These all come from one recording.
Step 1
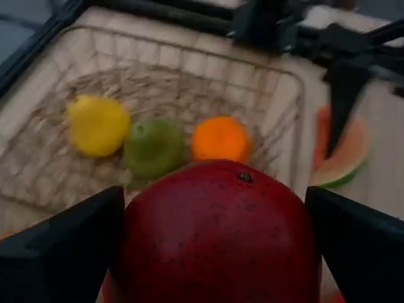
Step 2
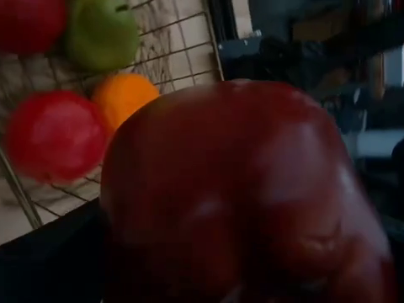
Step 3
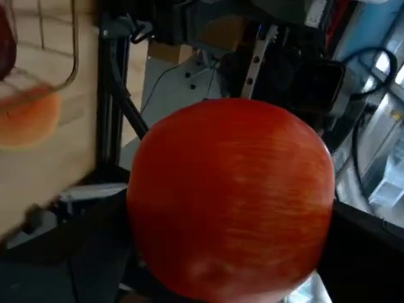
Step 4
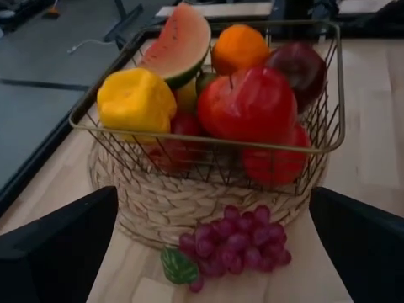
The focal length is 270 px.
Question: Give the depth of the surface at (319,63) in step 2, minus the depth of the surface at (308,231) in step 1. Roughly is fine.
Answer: 35 centimeters

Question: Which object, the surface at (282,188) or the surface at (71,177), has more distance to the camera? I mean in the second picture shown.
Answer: the surface at (71,177)

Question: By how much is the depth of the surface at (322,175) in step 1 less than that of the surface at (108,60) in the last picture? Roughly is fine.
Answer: 208 centimeters

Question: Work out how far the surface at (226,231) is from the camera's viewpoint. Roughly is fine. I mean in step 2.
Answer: around 6 centimeters

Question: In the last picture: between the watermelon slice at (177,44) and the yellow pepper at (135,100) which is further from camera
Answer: the watermelon slice

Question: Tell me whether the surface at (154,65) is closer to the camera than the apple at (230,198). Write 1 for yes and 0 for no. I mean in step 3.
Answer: 0

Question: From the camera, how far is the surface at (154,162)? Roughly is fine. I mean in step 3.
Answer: around 7 centimeters

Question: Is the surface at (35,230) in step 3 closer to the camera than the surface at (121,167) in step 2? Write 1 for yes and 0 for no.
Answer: 0

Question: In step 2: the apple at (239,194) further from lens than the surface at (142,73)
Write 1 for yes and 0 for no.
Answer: 0

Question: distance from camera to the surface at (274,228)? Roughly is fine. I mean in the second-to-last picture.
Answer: around 7 centimeters

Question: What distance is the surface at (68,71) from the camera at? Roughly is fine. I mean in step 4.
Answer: around 244 centimeters

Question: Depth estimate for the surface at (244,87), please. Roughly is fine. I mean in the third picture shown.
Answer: around 26 centimeters

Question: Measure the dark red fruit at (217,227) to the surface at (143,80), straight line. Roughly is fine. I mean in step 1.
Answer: around 41 centimeters

